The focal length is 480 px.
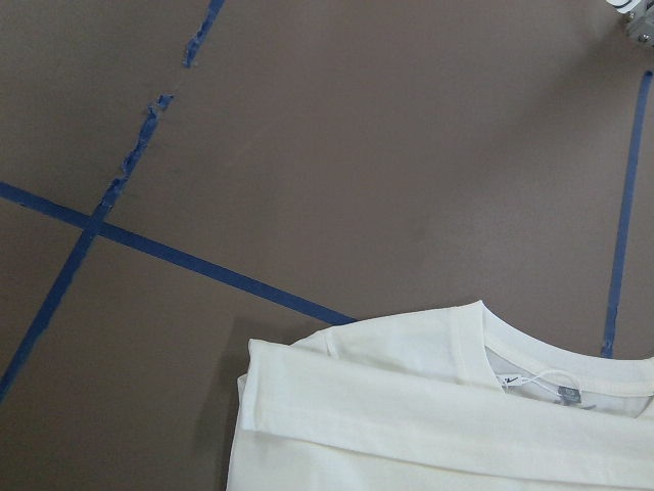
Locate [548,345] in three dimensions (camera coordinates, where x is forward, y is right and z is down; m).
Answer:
(0.365, 0.169, 0.074)

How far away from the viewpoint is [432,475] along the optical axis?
1.064ft

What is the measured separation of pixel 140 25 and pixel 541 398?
0.42m

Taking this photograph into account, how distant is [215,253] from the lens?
34.1cm

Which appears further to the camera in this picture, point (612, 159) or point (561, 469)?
point (612, 159)

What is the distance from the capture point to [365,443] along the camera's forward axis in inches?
12.64

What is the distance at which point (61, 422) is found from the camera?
29.5 centimetres

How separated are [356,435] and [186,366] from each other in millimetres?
123

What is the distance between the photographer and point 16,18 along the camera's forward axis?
0.36 m

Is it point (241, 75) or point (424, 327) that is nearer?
point (424, 327)

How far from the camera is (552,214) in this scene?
40.6cm

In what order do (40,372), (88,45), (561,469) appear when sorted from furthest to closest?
1. (88,45)
2. (561,469)
3. (40,372)

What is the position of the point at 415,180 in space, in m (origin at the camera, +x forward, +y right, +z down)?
(0.388, 0.072, -0.055)

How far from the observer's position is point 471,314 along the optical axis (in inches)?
14.16

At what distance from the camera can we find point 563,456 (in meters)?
0.34

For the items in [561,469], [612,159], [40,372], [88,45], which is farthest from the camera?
[612,159]

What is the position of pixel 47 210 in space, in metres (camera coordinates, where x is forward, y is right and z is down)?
(0.327, -0.193, -0.026)

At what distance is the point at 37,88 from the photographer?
0.35m

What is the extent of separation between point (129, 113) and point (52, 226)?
0.10m

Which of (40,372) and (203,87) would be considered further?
(203,87)

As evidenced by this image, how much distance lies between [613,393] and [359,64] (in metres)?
0.33

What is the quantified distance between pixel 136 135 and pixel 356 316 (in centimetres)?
21.1

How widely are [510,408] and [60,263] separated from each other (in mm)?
331
